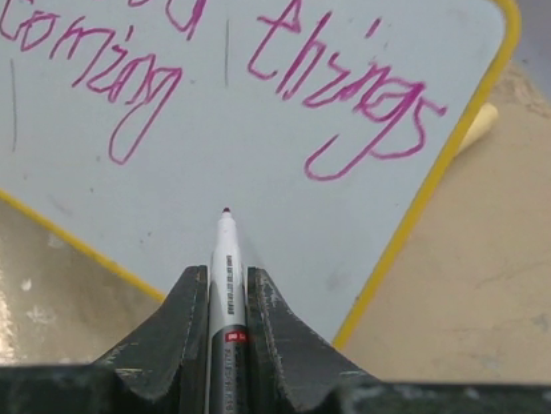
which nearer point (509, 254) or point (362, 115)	point (362, 115)
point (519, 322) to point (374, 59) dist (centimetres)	33.2
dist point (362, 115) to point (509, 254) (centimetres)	32.6
